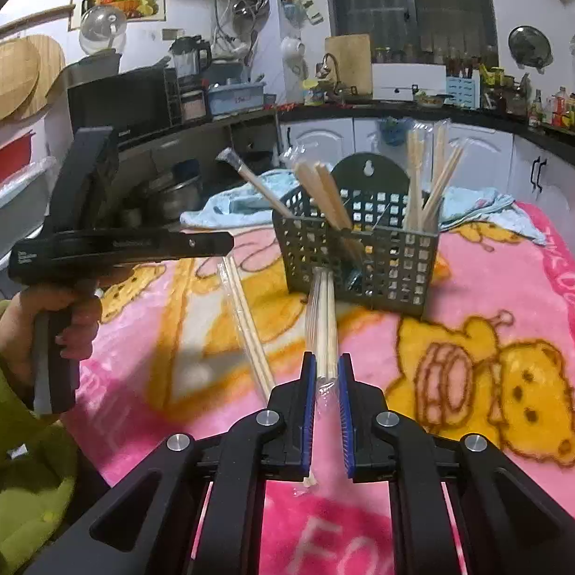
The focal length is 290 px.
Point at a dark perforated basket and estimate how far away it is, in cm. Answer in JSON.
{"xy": [398, 257], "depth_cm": 27.6}
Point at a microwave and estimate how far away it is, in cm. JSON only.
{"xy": [140, 100], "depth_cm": 65.9}
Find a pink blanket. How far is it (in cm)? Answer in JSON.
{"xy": [512, 356], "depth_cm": 25.0}
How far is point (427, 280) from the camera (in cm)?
27.8
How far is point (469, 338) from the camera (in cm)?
27.7
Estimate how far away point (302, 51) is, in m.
1.419
